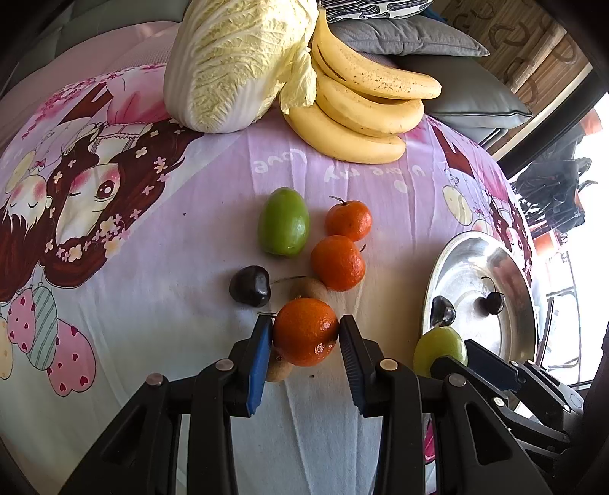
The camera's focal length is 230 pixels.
- the spot at pixel (238, 435) distance from lens: 11.9 centimetres
- the spot at pixel (369, 71) to the spot at pixel (318, 238) dist: 16.6 centimetres
- the spot at pixel (318, 238) camera distance: 18.4 centimetres
- distant one of the spot at pixel (478, 348), the spot at pixel (369, 71): the spot at pixel (369, 71)
- the spot at pixel (204, 235) z-depth: 16.0 centimetres
- estimated depth of the spot at pixel (323, 196): 20.0 centimetres
